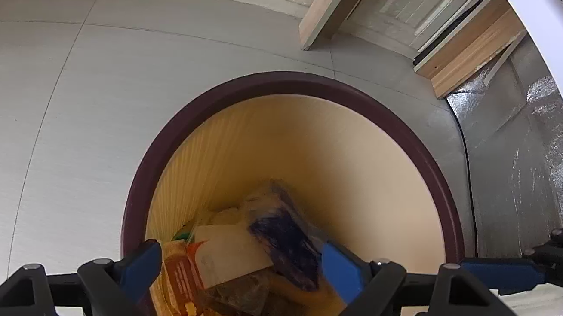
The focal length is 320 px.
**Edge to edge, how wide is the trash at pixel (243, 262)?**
75 mm

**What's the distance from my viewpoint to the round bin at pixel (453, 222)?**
219 mm

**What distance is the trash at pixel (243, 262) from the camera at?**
355 mm

